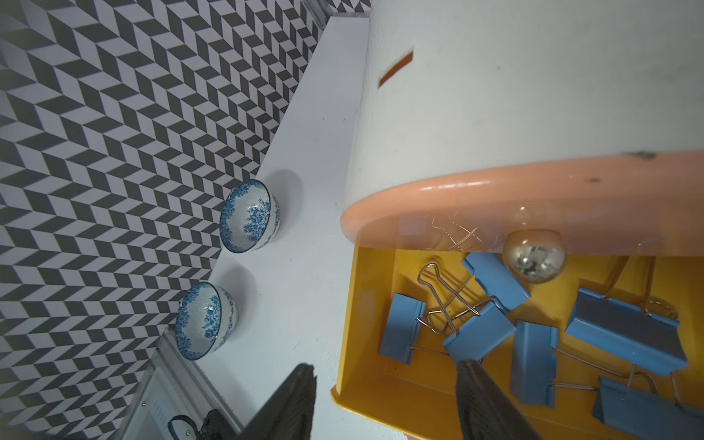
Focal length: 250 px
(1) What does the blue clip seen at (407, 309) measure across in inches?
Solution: 1.1 in
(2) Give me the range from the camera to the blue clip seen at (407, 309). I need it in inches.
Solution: 8.7 in
